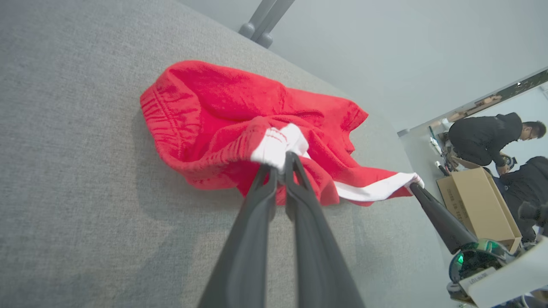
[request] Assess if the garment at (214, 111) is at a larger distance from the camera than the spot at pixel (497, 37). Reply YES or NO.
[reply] NO
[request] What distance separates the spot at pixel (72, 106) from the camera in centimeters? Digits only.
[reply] 15.8
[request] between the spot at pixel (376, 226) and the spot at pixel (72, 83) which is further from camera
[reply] spot at pixel (376, 226)
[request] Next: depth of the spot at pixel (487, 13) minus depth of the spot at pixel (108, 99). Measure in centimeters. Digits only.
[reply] 44.2
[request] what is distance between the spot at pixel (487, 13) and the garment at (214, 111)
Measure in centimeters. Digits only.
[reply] 93.3
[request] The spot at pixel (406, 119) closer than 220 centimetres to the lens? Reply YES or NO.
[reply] YES
